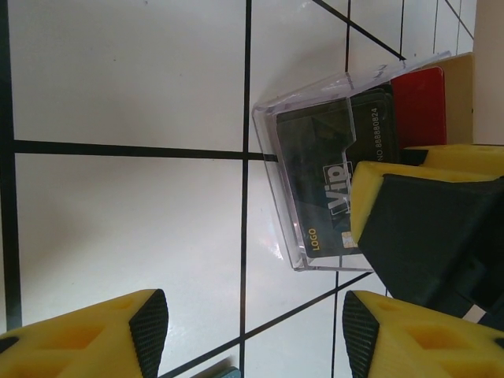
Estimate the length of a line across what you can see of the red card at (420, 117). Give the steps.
Real size ≈ 4.0 cm
Endpoints: (417, 71), (423, 145)
Apparent size = sqrt((423 - 417)^2 + (145 - 71)^2) = 74 px
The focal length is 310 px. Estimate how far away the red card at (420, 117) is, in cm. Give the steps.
Depth = focal length * real size / apparent size = 310 * 4.0 / 74 = 16.8 cm
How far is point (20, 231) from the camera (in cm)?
9.7
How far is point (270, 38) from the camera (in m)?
0.169
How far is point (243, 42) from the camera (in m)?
0.156
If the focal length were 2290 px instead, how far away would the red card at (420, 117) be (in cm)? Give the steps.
Depth = focal length * real size / apparent size = 2290 * 4.0 / 74 = 123.8 cm
